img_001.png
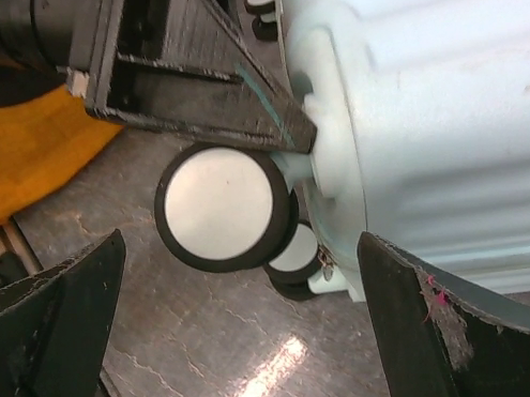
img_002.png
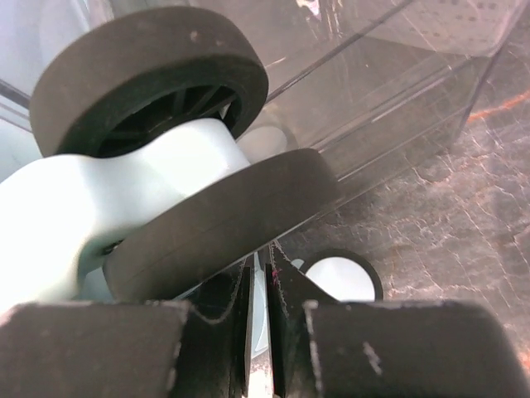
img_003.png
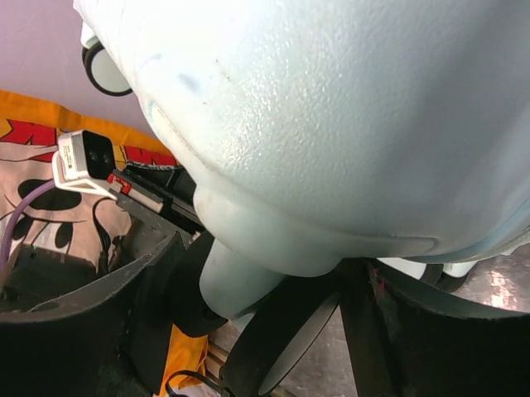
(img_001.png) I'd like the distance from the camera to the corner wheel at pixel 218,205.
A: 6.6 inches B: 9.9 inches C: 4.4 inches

A

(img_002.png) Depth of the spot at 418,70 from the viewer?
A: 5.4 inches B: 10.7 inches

B

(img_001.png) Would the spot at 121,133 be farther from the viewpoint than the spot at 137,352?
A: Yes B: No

A

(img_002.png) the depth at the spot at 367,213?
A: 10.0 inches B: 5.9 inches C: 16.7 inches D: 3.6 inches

A

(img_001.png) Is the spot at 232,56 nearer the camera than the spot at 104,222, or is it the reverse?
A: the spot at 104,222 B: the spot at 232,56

B

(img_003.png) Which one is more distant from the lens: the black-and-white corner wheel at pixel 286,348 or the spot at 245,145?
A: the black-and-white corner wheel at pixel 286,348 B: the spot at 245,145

A

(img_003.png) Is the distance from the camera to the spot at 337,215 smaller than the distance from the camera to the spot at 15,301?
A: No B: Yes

B

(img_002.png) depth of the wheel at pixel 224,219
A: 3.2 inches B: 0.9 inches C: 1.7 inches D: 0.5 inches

A

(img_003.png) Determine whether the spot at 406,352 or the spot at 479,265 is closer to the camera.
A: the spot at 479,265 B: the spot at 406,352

B

